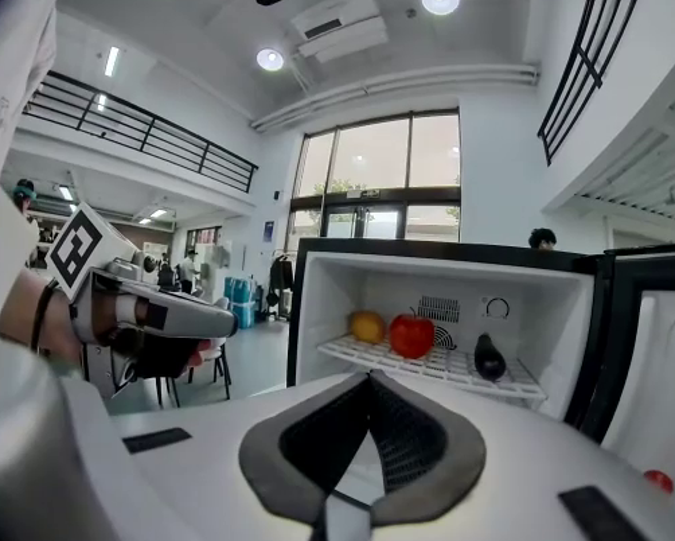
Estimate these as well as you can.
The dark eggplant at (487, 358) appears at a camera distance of 22 cm.
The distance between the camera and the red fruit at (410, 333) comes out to 29 cm.
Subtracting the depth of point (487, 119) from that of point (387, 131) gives 111 cm.
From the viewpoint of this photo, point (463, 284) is 35 cm away.
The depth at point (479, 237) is 220 cm.
